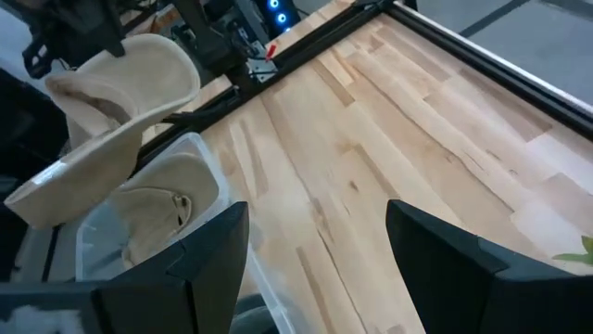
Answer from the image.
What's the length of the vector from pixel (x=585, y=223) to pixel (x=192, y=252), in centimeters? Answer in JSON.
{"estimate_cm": 42.2}
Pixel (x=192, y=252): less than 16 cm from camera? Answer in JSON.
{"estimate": true}
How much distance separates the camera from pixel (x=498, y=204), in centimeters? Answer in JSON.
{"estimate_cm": 37.7}
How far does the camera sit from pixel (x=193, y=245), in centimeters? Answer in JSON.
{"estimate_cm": 7.2}
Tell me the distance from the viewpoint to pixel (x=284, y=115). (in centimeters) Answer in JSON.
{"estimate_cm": 65.2}
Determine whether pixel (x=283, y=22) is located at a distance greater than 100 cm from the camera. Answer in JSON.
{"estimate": true}
